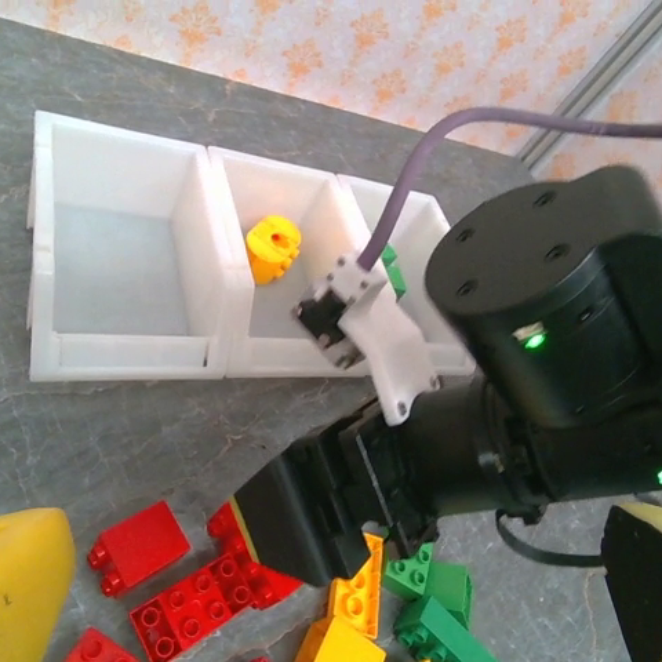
Input: If this photo were mirrored by mistake, on which side of the red lego at [148, 541] would the green lego at [406, 578] appear, right or left?
Output: Left
Input: Would the green lego at [406, 578] have to shift left in the image to move horizontally toward the red lego at [148, 541]?
Output: Yes
